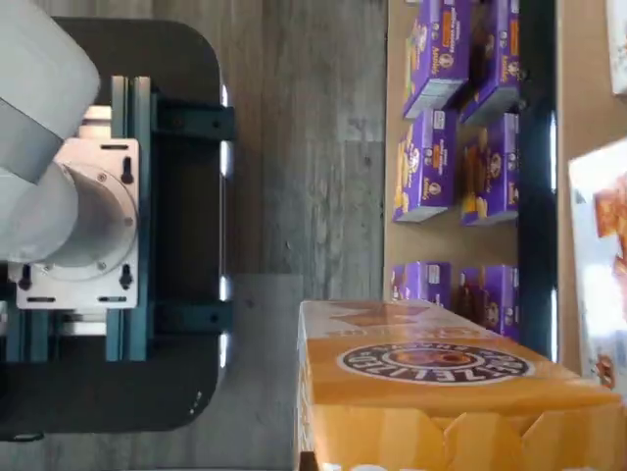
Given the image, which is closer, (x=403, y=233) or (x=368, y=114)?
(x=403, y=233)

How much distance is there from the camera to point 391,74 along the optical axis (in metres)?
1.035

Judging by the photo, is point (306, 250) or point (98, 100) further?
point (306, 250)

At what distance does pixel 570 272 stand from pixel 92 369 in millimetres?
566

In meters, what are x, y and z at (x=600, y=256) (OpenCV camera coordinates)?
(0.153, 0.006, 0.327)

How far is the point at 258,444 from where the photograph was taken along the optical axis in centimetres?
104.2

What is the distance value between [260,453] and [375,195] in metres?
0.504

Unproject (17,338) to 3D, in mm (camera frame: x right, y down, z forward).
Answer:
(-341, 102, 666)

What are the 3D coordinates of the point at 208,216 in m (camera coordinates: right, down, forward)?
(-0.143, -0.037, 0.741)

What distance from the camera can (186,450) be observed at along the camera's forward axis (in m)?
1.033

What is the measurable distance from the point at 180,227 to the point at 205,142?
0.109 m

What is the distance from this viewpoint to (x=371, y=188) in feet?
3.580

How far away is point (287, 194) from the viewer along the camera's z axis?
3.544ft

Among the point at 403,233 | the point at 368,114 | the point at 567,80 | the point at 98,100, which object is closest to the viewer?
the point at 567,80

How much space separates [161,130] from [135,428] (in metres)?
0.353

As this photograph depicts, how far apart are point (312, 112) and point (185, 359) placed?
0.557m

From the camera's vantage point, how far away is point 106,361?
712 mm

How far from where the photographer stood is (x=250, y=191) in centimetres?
107.6

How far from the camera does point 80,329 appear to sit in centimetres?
70.3

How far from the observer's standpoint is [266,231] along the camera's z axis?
1.072m

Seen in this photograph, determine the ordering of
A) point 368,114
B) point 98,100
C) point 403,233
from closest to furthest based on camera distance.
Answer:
point 98,100
point 403,233
point 368,114

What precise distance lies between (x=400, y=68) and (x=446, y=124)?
254 millimetres

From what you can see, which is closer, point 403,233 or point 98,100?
point 98,100
